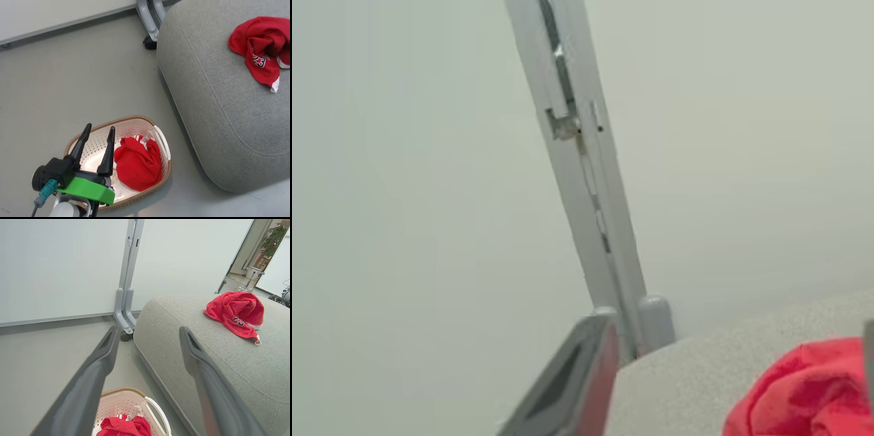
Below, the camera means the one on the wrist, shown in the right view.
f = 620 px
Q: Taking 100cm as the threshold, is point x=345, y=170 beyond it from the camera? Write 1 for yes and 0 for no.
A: 0
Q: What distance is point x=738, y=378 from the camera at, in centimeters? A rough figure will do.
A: 42cm
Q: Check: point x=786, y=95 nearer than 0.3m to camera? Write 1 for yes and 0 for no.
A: 0
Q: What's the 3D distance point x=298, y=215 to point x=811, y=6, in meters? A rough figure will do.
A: 0.64m
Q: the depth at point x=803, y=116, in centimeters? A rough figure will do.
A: 75cm
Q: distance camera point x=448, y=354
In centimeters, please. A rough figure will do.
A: 84cm
